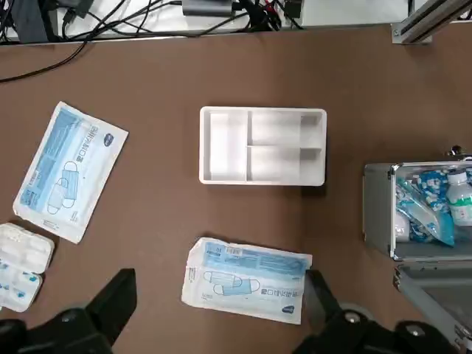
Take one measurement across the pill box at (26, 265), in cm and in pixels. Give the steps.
Real size ≈ 15.9 cm
Edge pixels: (26, 230), (26, 308)
Apparent size = 308 - 230 = 78 px
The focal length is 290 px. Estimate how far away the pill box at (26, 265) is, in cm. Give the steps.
Distance from the camera = focal length × real size / apparent size = 290 × 15.9 / 78 = 59.1 cm
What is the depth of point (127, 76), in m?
0.56
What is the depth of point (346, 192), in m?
0.57
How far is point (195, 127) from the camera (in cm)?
56.6
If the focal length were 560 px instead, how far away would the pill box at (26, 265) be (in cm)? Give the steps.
Distance from the camera = focal length × real size / apparent size = 560 × 15.9 / 78 = 114.2 cm
